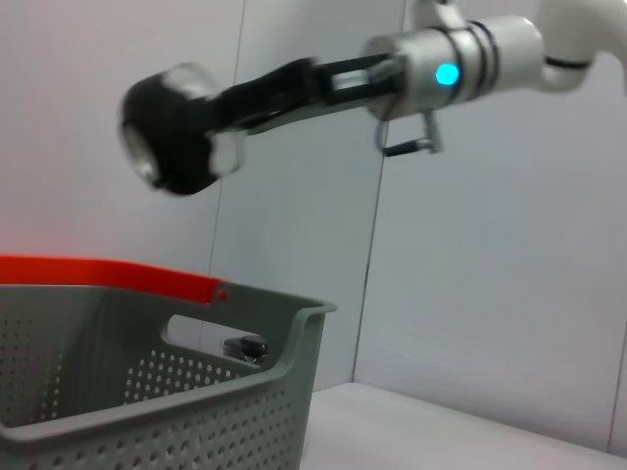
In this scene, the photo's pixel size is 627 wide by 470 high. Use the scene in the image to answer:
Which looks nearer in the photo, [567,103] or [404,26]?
[567,103]

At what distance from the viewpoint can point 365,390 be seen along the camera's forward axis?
3.128 ft

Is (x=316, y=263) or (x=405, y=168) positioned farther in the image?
(x=405, y=168)

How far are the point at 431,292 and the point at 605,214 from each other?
272mm

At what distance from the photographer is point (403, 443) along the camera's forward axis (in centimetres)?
73.4

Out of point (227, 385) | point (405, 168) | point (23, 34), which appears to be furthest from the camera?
point (405, 168)

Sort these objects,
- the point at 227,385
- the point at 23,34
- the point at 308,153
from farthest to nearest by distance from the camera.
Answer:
the point at 308,153
the point at 23,34
the point at 227,385

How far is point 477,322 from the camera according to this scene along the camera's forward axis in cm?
91.5

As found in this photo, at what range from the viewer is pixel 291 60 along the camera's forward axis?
0.77 m

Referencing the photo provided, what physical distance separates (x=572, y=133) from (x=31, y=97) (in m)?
0.72

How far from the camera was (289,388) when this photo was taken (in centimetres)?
38.1

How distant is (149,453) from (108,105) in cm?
36.6

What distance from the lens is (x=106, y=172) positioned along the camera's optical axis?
21.75 inches

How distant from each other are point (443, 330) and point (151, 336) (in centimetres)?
54.5

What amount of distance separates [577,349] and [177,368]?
23.61 inches

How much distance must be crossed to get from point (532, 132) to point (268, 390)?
69.3 centimetres

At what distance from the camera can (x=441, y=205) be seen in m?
0.95

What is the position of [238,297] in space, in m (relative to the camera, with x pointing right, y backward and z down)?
(-0.056, -0.489, 0.048)

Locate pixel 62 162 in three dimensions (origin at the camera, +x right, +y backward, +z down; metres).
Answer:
(-0.210, -0.515, -0.066)

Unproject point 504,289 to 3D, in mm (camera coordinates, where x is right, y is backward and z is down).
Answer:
(295, -900, 76)

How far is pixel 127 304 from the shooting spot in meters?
0.53

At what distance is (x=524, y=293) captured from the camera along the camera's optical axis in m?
0.89

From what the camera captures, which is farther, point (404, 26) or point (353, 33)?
point (404, 26)
